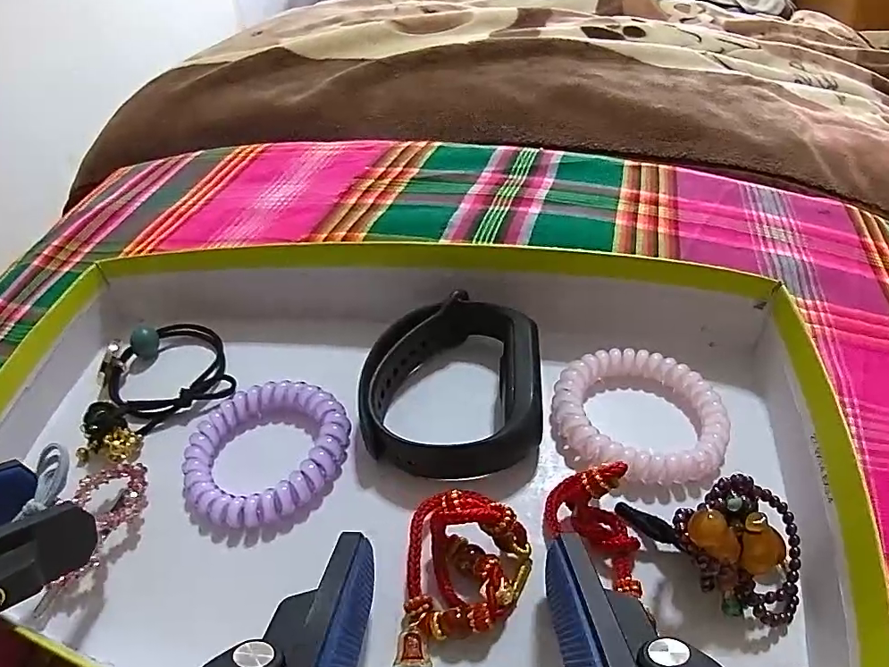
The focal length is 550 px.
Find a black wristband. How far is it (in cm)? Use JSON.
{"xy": [431, 330], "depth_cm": 17.8}
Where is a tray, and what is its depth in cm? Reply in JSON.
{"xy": [297, 313], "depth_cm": 20.1}
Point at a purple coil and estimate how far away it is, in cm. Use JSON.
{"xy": [238, 511], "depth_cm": 14.3}
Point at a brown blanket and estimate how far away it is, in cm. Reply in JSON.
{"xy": [794, 104], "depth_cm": 57.9}
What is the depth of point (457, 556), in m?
0.132
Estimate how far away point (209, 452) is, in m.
0.160
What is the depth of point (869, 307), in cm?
19.7
